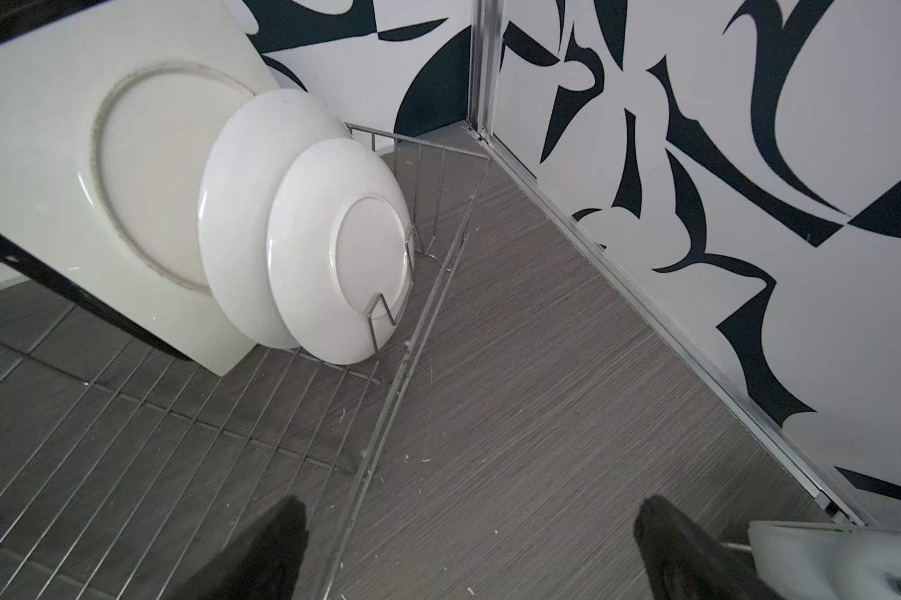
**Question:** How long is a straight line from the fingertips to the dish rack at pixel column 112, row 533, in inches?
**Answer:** 14.1 in

